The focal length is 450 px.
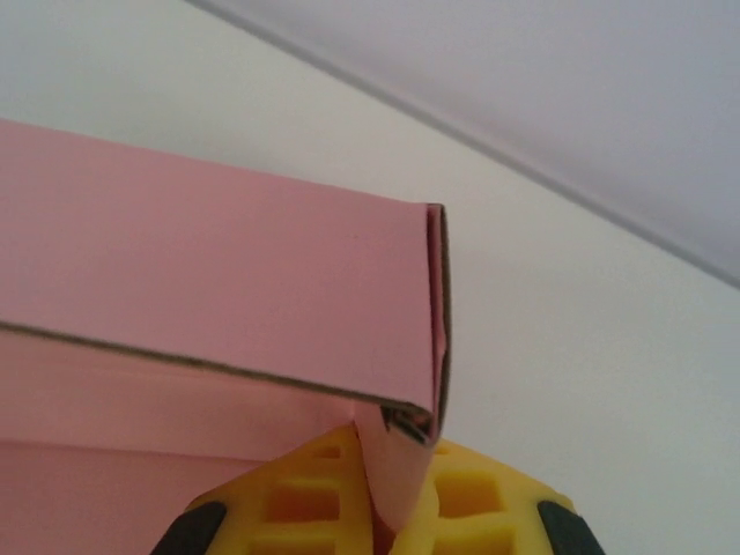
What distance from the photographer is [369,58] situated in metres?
0.443

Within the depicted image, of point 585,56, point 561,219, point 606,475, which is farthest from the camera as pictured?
point 561,219

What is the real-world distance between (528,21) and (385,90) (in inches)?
5.70

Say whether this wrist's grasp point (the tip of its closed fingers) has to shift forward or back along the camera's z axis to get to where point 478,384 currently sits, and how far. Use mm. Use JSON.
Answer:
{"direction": "forward", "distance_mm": 228}

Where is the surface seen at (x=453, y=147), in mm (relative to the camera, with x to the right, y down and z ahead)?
(79, -126, 439)

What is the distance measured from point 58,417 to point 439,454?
6.15 inches

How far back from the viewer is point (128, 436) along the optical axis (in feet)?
0.556

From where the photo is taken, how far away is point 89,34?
37.0 cm

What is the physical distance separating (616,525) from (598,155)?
323 millimetres

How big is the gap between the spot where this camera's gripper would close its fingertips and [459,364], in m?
0.241

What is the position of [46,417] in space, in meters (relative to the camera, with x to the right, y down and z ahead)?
(-0.120, 0.052, 0.164)

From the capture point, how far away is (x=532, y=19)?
0.367 m

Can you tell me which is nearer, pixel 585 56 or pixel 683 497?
pixel 683 497

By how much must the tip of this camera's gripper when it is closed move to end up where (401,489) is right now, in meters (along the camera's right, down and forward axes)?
(0.003, -0.008, -0.035)

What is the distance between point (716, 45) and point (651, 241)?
189 mm

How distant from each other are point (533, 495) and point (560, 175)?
0.456 m

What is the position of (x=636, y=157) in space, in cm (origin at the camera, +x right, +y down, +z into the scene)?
(25.3, -11.4, 42.8)

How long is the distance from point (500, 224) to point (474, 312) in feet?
0.325

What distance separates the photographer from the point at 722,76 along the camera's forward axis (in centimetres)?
35.2

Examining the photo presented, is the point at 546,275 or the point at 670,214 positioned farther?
the point at 670,214

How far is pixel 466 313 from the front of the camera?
13.70 inches

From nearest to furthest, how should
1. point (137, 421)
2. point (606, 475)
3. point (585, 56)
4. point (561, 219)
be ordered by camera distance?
point (137, 421) → point (606, 475) → point (585, 56) → point (561, 219)

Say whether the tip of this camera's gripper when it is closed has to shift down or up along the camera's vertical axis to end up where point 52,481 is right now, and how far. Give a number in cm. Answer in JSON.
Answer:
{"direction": "down", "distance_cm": 3.9}

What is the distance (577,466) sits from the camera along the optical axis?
31.3cm

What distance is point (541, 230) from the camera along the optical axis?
16.47 inches

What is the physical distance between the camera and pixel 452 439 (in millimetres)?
296
